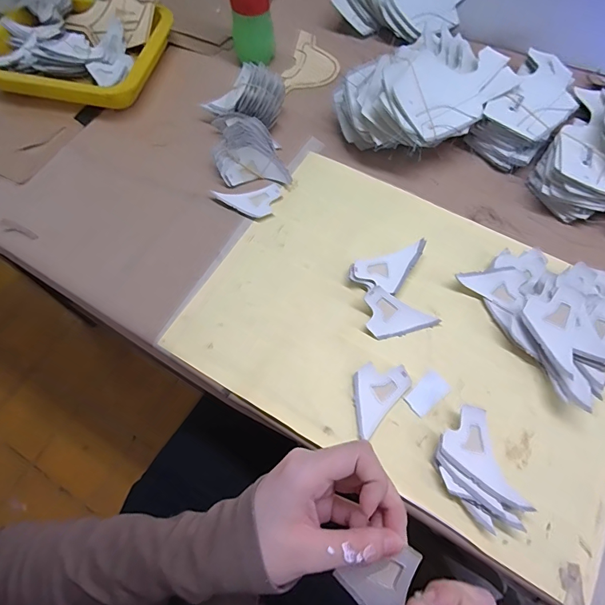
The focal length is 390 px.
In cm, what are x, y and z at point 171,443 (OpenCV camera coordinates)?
(-18.6, 20.0, 55.5)

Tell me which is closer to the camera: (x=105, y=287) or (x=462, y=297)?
(x=462, y=297)

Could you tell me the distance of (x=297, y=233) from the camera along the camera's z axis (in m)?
0.471

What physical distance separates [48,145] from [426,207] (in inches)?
20.00

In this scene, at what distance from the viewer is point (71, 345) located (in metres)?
1.129

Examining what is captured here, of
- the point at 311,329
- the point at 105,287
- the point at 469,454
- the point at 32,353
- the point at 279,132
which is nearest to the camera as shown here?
the point at 469,454

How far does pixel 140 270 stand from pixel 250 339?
0.173 metres

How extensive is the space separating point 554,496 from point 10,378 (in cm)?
128.2

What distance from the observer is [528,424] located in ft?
1.211

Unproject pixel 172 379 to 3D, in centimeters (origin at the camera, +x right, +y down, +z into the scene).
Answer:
(-36.8, 21.8, 110.7)

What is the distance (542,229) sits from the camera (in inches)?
18.33

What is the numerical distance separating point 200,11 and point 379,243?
0.578 metres

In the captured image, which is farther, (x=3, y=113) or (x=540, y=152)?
(x=3, y=113)

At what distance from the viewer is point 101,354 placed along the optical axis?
3.685 feet

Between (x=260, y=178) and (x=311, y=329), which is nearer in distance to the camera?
(x=311, y=329)

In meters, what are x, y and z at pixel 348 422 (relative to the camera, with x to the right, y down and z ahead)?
(0.044, 0.116, 0.377)

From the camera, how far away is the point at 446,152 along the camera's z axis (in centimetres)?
49.2

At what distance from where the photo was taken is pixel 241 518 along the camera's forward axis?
238mm

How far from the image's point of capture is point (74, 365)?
3.653 ft

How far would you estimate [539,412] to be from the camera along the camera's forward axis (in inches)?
14.67

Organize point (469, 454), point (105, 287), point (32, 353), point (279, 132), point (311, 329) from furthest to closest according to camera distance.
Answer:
point (32, 353) > point (279, 132) > point (105, 287) > point (311, 329) > point (469, 454)

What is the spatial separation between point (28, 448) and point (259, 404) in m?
0.979

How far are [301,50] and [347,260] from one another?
37.2 cm
